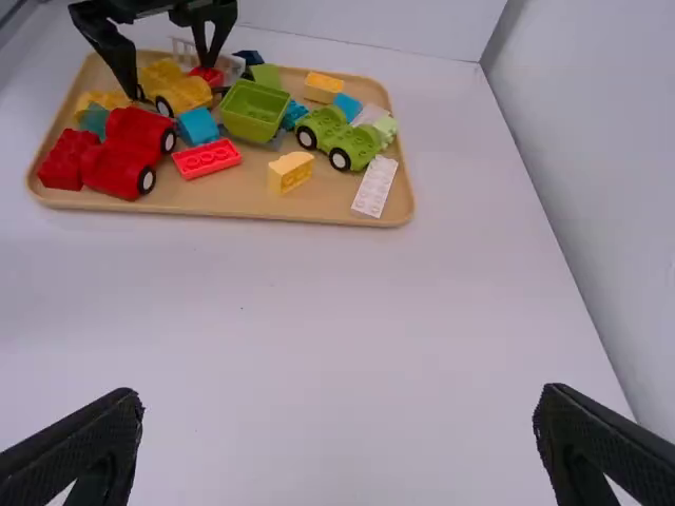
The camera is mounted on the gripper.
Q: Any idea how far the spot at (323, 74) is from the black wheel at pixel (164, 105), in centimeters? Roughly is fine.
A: around 23 cm
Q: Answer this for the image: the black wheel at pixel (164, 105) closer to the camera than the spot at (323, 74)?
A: yes
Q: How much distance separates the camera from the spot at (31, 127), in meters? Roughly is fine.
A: around 0.43 m
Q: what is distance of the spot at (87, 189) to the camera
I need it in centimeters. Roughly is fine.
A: around 39 cm
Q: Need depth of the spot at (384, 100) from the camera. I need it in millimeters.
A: around 572 mm
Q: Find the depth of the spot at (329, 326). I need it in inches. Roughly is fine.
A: around 14 in
